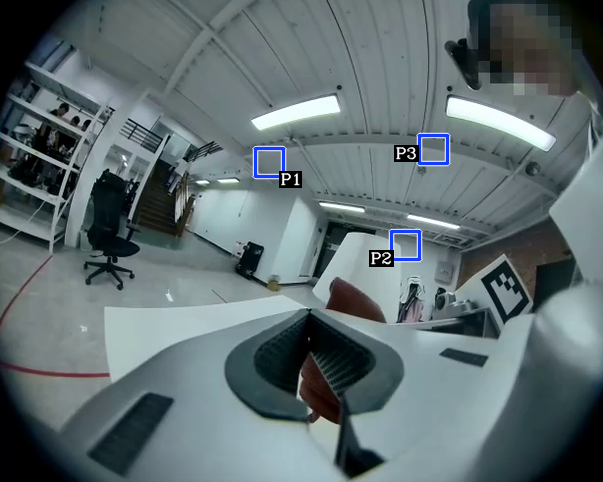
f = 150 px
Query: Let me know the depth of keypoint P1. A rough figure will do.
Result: 3.2 m
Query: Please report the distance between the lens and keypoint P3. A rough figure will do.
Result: 1.2 m
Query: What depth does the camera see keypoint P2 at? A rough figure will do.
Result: 4.0 m
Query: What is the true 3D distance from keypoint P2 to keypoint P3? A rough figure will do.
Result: 3.4 m
